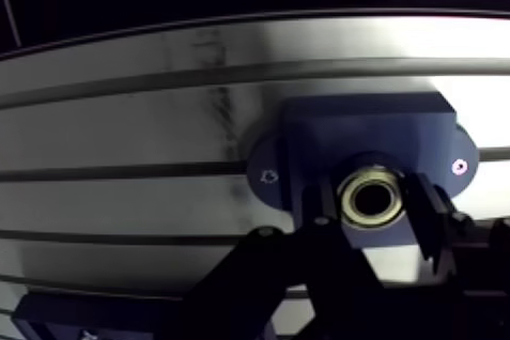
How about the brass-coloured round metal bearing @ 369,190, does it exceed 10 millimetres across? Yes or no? yes
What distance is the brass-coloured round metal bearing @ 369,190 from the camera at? 17.8 centimetres
